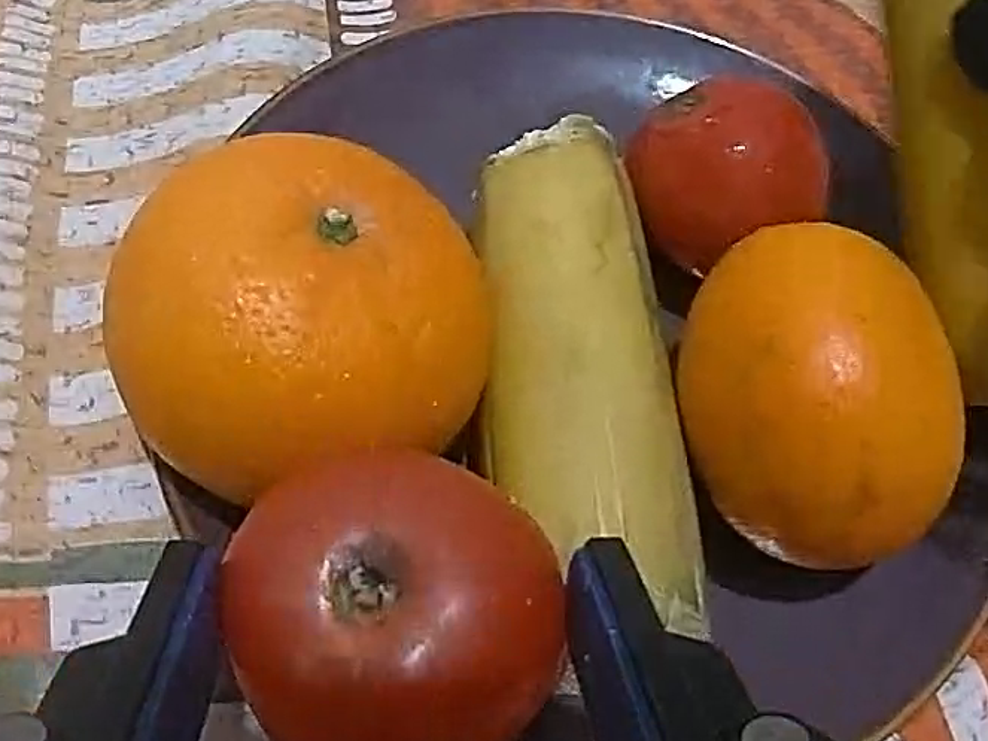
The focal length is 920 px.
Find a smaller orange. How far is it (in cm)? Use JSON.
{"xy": [820, 391], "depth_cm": 13.6}
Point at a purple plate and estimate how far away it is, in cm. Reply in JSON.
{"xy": [444, 84], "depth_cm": 22.0}
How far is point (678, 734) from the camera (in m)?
0.077
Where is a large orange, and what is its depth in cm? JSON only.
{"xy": [295, 306], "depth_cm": 13.5}
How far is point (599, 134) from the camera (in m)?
0.188
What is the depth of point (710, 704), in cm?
8.2
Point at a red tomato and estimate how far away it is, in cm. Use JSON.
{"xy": [392, 620], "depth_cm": 10.4}
